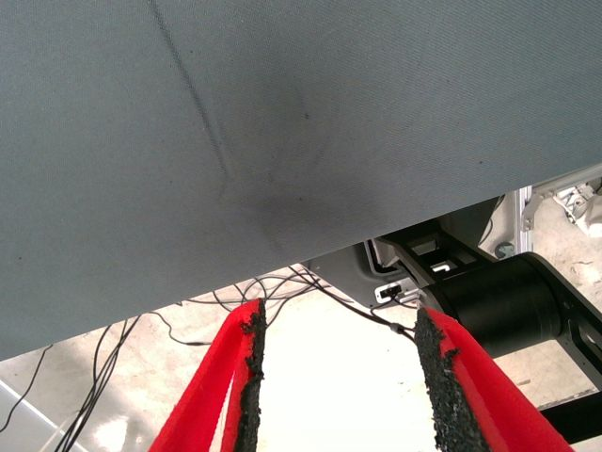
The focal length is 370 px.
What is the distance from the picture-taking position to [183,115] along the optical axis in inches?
6.86

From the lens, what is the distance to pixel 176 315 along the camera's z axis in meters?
1.356

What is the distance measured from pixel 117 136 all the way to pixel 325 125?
102 mm

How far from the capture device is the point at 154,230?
0.661ft

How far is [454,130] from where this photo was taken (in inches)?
7.82

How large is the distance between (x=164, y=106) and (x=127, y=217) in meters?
0.064

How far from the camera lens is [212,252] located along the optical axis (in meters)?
0.214

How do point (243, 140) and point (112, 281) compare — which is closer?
point (243, 140)

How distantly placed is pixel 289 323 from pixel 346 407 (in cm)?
65.5

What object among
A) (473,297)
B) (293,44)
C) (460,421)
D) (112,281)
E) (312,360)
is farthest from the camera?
(312,360)

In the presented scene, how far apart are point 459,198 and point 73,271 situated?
0.229 m

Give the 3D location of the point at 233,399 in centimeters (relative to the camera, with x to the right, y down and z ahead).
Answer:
(-1.5, 3.4, 7.2)

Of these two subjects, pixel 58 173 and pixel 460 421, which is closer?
pixel 460 421

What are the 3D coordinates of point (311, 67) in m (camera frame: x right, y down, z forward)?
(0.002, -0.077, 0.172)

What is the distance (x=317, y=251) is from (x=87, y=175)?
0.426 ft

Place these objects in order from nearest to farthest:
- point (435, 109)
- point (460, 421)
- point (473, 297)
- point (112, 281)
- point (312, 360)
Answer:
point (460, 421), point (435, 109), point (112, 281), point (473, 297), point (312, 360)

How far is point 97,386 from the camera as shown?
87.8 centimetres

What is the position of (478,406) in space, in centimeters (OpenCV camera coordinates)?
(3.1, 3.2, 6.7)

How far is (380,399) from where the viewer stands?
5.873ft

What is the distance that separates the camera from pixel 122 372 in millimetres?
1461

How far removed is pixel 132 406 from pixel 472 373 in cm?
184.6

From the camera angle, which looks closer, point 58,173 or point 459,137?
point 58,173

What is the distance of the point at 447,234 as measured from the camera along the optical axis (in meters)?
0.776
